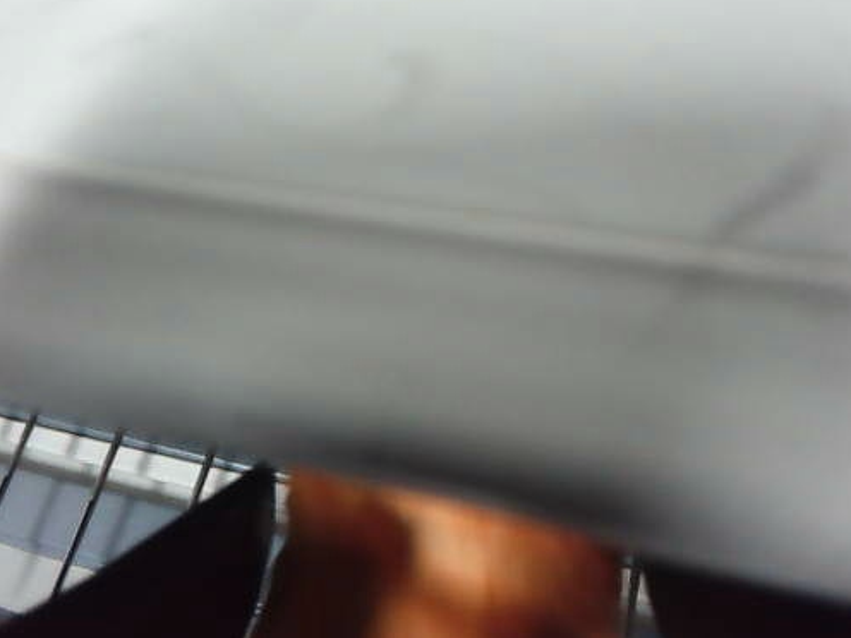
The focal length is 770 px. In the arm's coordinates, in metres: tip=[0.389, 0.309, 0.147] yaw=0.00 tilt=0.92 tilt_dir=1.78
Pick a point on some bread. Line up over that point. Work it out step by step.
Bread: pixel (438, 613)
Going straight down, the gripper lands at: (455, 487)
Offset right in the picture ≈ 0.000 m
Offset up in the picture ≈ -0.020 m
Picture right, in the arm's axes = (cos(yaw), sin(yaw)) = (cos(0.00), sin(0.00)) = (1.000, 0.000)
Picture up, in the arm's axes = (-sin(yaw), cos(yaw)) = (0.000, 1.000)
Move = offset right * picture right + offset up * picture up = 0.000 * (1.000, 0.000) + (-0.020) * (0.000, 1.000) = (0.000, -0.020) m
New position = tip + move = (0.389, 0.309) + (0.000, -0.020) = (0.389, 0.289) m
Length of the move = sqrt(0.000^2 + (-0.020)^2) = 0.02000 m
Lined up before moving (within 0.02 m)? 0.02000 >= 0.02, so no
